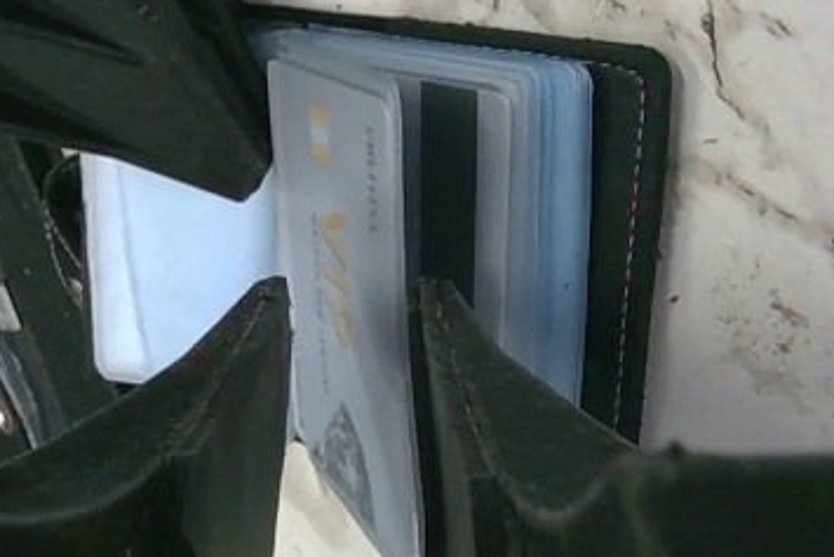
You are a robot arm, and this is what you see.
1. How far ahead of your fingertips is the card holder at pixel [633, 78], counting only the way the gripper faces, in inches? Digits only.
0.9
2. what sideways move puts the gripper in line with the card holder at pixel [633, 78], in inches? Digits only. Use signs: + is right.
+1.7
